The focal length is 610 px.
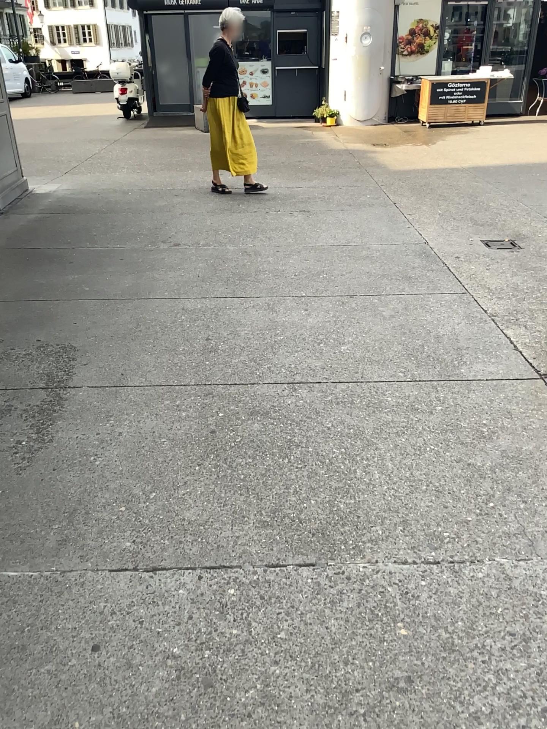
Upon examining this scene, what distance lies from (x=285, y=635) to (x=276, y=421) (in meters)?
1.04

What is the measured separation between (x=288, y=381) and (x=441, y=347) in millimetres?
866

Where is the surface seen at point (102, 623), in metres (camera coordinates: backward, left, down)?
(-1.65, 0.46, 0.73)

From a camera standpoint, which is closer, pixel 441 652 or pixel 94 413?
pixel 441 652

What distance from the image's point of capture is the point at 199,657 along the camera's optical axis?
1.56 m

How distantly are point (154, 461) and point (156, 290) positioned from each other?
186cm

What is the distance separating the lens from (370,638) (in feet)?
5.25

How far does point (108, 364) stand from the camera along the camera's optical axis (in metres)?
3.04

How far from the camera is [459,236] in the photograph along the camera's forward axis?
196 inches

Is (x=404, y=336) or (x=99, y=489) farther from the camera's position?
(x=404, y=336)

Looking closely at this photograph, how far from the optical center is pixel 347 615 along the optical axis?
1.66 metres

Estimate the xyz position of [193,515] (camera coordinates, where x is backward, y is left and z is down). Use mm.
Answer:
(-2041, 265, 535)

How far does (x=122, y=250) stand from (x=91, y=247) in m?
0.29

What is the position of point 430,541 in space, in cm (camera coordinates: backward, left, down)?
(-190, -50, 58)

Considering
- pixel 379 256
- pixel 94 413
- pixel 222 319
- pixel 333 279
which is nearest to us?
pixel 94 413

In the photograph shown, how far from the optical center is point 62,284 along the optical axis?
13.4 feet

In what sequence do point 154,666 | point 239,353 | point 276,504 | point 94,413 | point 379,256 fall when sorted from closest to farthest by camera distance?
point 154,666
point 276,504
point 94,413
point 239,353
point 379,256

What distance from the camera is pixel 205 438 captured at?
244 centimetres

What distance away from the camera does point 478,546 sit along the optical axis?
1876mm

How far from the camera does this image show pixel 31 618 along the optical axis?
1.68 m

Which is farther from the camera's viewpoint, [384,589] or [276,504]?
[276,504]

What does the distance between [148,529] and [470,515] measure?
3.48 ft

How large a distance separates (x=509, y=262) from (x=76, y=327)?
2986 millimetres
